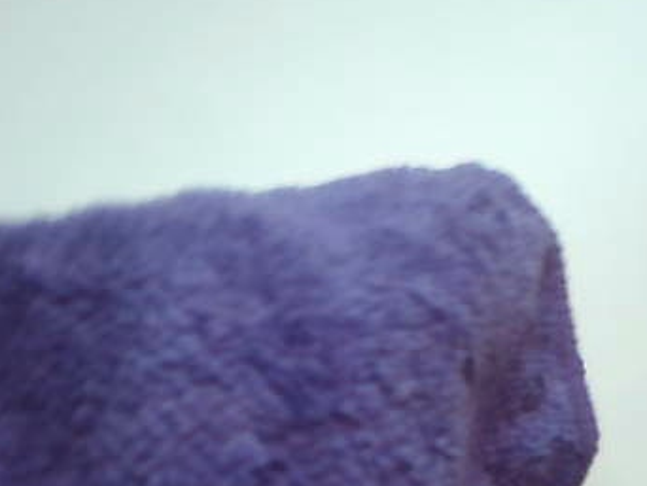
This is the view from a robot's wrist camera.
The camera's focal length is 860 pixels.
The camera's distance to pixel (x=148, y=31) comes out to 322 millimeters.
Comparing pixel (x=248, y=261) and pixel (x=190, y=462), the smaller distance from the camera belongs to pixel (x=190, y=462).
Pixel (x=70, y=447) and pixel (x=14, y=432) sit about 8 millimeters from each other.
